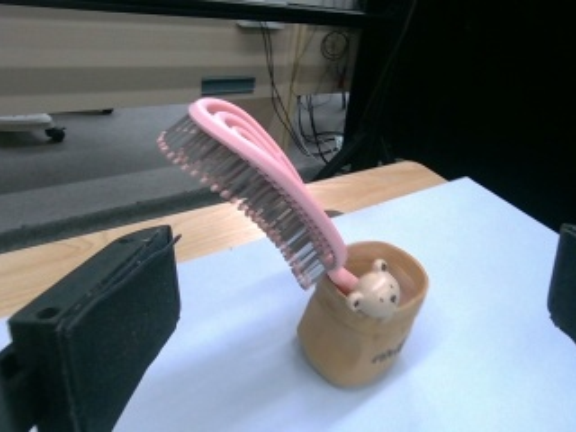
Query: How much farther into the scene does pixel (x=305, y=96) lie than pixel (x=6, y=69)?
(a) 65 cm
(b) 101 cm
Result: a
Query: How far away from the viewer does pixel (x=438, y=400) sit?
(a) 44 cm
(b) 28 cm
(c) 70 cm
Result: b
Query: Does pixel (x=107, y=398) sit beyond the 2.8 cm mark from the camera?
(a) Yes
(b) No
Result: a
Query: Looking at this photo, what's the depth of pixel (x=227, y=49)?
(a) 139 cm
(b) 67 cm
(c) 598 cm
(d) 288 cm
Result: a
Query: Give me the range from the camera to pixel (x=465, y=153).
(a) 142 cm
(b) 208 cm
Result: a
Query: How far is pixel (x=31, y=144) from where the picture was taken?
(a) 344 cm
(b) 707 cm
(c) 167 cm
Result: c
